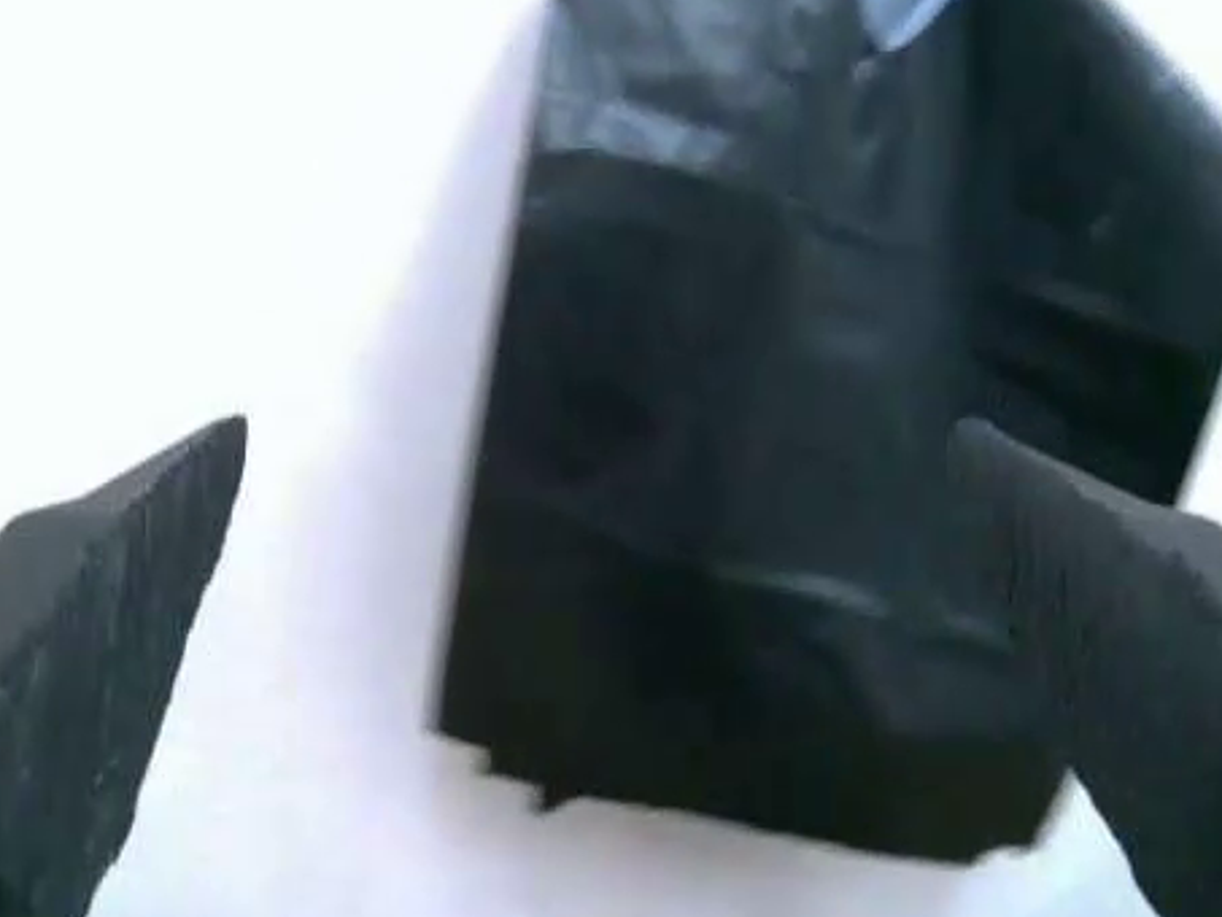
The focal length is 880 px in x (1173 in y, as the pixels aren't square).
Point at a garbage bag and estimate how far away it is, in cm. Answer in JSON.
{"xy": [867, 182], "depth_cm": 37.2}
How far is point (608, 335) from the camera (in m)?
0.379
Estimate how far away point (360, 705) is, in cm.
48.1
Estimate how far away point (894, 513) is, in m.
0.400
